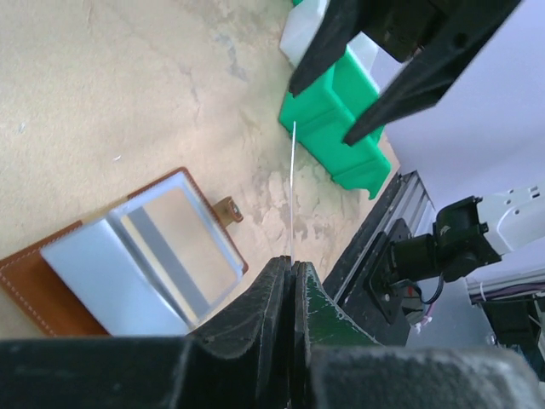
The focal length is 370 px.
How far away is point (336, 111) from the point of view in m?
0.402

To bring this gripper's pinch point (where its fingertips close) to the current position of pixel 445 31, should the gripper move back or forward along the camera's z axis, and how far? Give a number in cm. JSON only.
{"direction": "forward", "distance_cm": 3.7}

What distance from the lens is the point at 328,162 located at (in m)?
0.475

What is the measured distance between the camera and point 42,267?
192 mm

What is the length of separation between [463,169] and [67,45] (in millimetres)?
690

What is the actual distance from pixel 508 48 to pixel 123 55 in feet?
2.023

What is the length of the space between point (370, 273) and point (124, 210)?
0.332 meters

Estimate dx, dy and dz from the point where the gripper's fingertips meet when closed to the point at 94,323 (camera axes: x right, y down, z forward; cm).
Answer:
(-10.2, 3.8, 5.5)

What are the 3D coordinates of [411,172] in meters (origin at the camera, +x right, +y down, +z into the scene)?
(0.301, -0.069, 0.766)

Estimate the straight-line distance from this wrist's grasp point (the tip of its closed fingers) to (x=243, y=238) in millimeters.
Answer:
195

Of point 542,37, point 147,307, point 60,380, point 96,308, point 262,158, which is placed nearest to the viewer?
point 60,380

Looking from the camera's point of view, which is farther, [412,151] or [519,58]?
[412,151]

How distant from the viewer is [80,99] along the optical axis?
270mm

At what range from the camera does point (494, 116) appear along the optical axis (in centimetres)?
64.4

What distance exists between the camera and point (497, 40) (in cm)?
59.5

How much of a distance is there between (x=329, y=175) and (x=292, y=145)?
0.078 m

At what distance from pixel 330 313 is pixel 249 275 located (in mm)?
250

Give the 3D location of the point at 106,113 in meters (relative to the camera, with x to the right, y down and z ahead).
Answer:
(-0.119, -0.066, 0.280)

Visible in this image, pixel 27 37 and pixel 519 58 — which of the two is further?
pixel 519 58

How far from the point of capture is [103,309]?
201 millimetres

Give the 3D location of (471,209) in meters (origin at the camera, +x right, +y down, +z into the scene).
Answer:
(0.257, 0.006, 0.449)

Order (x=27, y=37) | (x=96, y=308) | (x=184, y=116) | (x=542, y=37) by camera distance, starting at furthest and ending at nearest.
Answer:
(x=542, y=37)
(x=184, y=116)
(x=27, y=37)
(x=96, y=308)

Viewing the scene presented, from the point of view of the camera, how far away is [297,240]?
15.66 inches

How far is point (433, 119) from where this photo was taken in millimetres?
703

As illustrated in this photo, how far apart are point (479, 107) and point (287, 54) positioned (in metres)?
0.396

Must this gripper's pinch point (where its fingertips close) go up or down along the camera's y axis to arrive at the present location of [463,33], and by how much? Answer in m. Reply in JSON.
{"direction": "up", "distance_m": 0.115}

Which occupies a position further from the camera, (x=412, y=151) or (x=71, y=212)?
(x=412, y=151)
